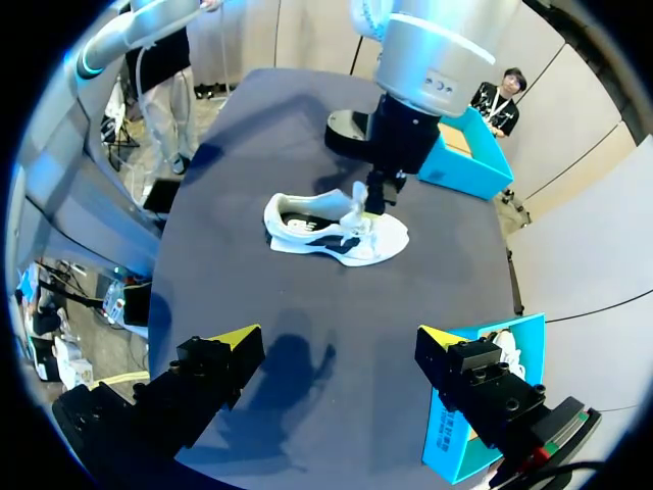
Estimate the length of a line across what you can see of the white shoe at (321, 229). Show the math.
Real size ≈ 24.6 cm
Opposite edges: (272, 237), (395, 218)
Apparent size = √((395 − 272)² + (237 − 218)²) = 124 px
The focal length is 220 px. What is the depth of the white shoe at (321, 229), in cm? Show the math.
Distance from the camera = focal length × real size ÷ apparent size = 220 × 24.6 ÷ 124 = 43.6 cm
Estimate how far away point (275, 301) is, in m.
0.392
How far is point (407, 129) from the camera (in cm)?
17.5
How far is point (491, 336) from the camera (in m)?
0.427
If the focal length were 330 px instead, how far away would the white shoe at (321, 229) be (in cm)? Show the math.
Distance from the camera = focal length × real size ÷ apparent size = 330 × 24.6 ÷ 124 = 65.5 cm
